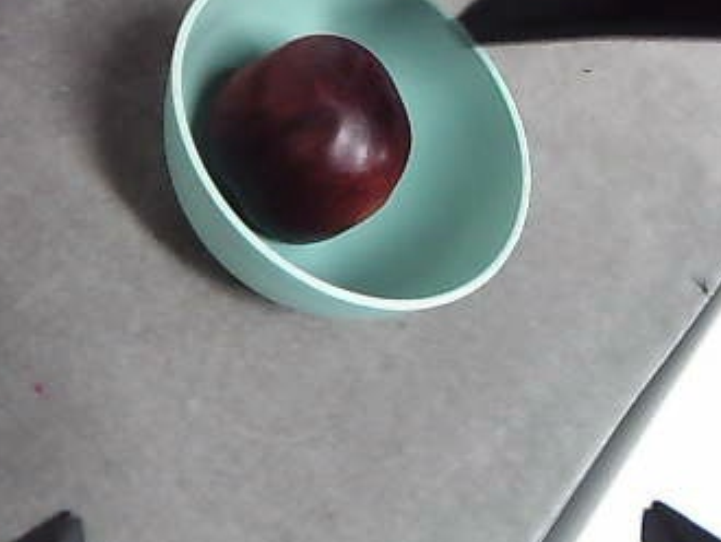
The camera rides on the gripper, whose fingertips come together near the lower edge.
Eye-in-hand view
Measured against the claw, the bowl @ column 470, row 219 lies right.
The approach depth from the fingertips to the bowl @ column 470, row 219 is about 22cm.
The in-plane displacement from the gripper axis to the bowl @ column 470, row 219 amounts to 3cm to the right and 2cm down.
